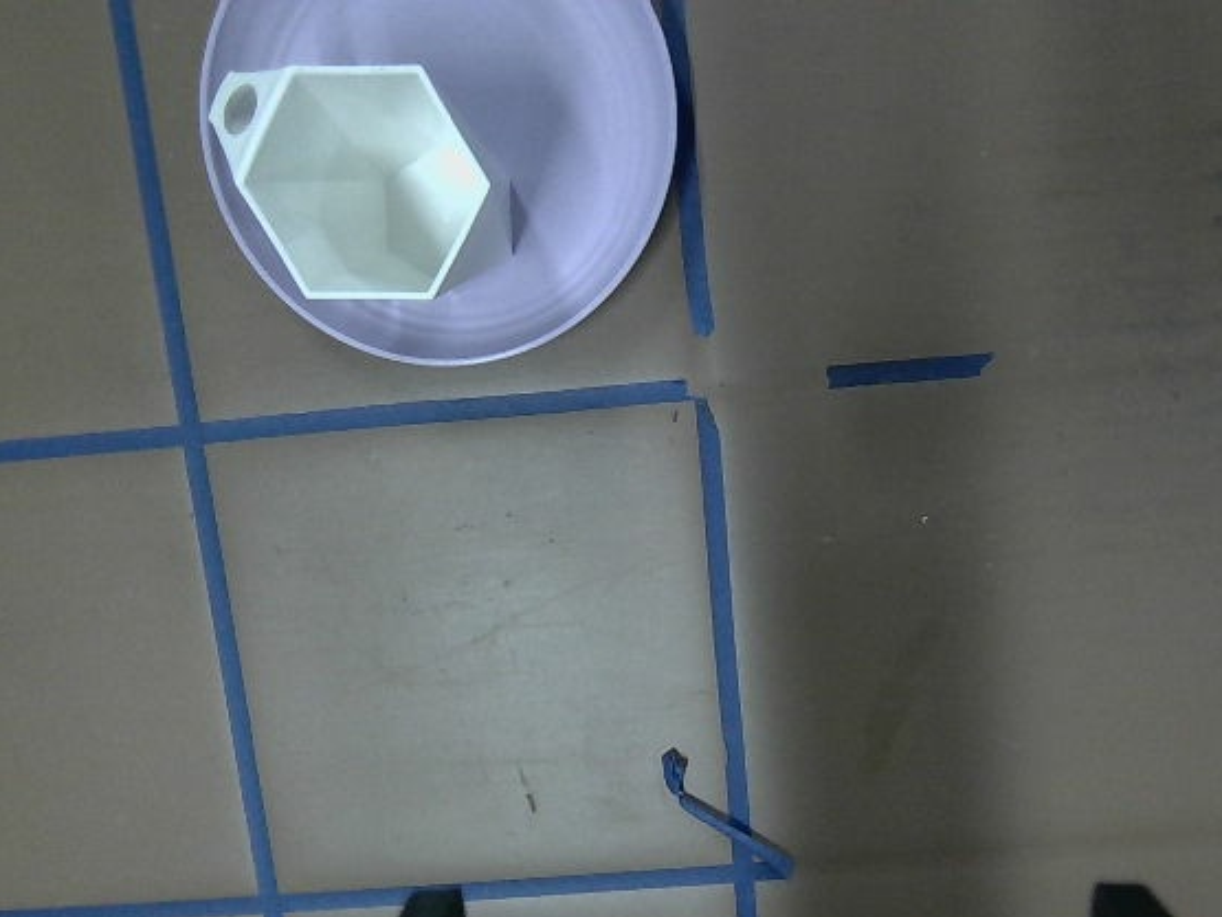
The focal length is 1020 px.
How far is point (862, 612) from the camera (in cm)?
47.9
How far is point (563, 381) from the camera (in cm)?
46.2
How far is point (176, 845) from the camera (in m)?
0.509
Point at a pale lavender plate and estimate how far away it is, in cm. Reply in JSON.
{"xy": [559, 82], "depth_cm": 43.0}
